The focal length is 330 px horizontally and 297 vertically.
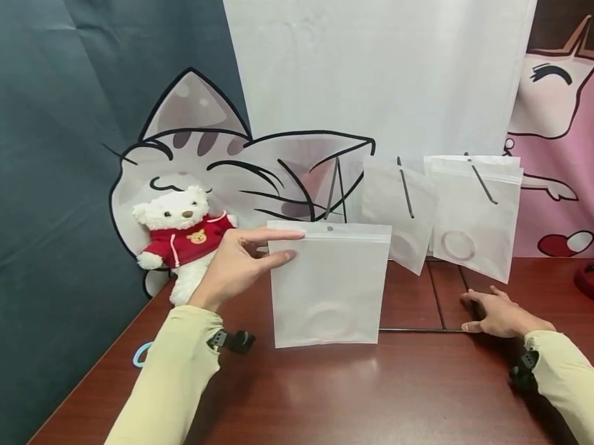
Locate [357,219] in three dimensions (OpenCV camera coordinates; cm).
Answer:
(12.9, -0.8, 70.1)

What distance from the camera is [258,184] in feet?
2.441

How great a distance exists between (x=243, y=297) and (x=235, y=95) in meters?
0.408

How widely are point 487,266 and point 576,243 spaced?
27.7cm

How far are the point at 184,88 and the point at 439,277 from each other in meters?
0.650

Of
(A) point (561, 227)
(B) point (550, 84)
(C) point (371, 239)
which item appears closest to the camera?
(C) point (371, 239)

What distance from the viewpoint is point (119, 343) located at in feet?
2.129

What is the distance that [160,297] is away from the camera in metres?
0.742

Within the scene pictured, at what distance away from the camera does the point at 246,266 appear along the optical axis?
16.28 inches

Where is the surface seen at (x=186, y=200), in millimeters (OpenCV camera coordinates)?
(-220, -51, 739)

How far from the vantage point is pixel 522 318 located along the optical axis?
1.421ft

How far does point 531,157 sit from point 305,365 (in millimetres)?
590

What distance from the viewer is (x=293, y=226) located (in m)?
0.433

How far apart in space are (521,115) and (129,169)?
2.456 feet

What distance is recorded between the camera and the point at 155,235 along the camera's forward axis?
75.5cm

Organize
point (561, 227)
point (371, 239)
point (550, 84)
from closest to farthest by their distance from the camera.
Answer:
point (371, 239) → point (550, 84) → point (561, 227)

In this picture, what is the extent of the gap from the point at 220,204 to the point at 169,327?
0.457 m

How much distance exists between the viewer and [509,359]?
48.7cm

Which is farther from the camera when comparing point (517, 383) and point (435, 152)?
point (435, 152)

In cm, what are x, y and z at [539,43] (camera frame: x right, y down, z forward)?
(40.2, -33.3, 48.4)

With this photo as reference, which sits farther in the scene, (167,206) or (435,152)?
(167,206)

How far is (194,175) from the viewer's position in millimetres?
778

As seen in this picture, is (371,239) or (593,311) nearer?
(371,239)
